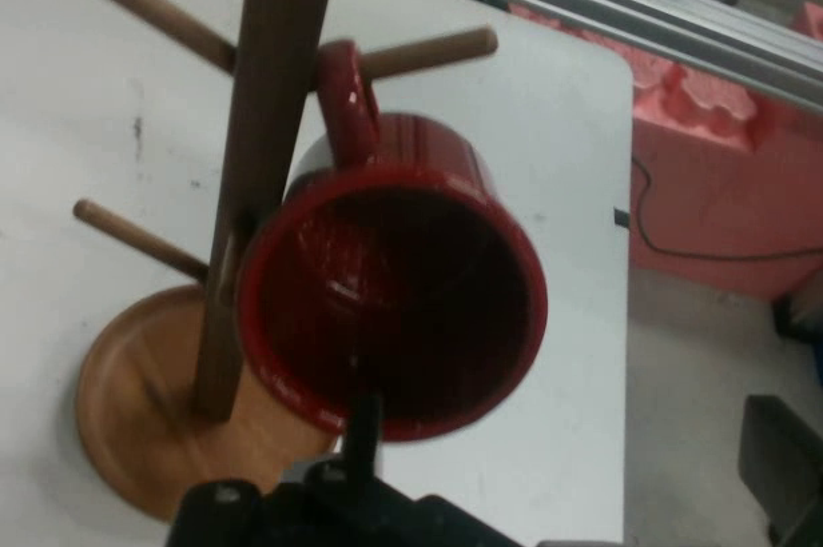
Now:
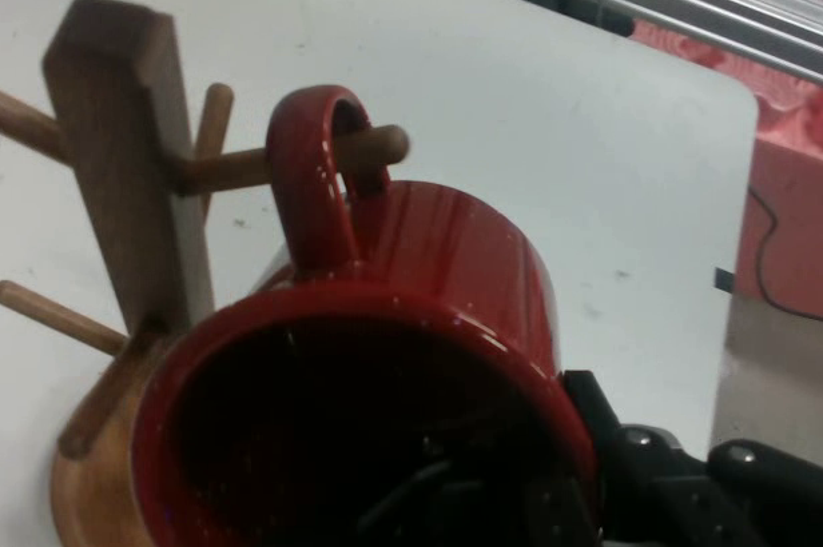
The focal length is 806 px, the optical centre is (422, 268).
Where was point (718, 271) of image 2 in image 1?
[616, 211]
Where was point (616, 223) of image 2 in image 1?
[528, 175]
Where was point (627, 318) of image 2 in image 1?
[546, 254]
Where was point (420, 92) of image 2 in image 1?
hidden
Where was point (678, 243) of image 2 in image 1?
[580, 190]
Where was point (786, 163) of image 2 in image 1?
[648, 135]
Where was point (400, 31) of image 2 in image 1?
hidden
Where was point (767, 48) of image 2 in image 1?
[630, 29]
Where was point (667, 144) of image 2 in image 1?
[562, 108]
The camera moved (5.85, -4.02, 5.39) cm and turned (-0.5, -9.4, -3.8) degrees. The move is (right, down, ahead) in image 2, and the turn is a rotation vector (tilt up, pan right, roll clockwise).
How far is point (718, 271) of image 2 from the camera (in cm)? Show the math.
Same point in image 1: (616, 211)
Lens distortion: small
Without the rotation = (616, 211) rotated by (0.5, 9.4, 3.8) degrees = (767, 219)
Disparity in y = 219 − 271 = -52 px
Pixels from centre = 219 − 268 = -49 px
Depth = (focal length × move down − pixels from centre × move ahead) ÷ disparity = (806 × (-4.02) − (-49) × 5.39) ÷ (-52) = (-3240.12 − (-264.11)) ÷ (-52) = -2976.01 ÷ (-52) = 57.2 cm
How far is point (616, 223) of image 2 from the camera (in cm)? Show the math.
Same point in image 1: (528, 175)
Lens distortion: small
Without the rotation = (528, 175) rotated by (0.5, 9.4, 3.8) degrees = (673, 176)
Disparity in x = 673 − 616 = 57 px
Pixels from centre = 673 − 422 = 251 px
Depth = (focal length × move right − pixels from centre × move ahead) ÷ disparity = (806 × 5.85 − 251 × 5.39) ÷ 57 = (4715.1 − 1352.89) ÷ 57 = 3362.21 ÷ 57 = 59.0 cm
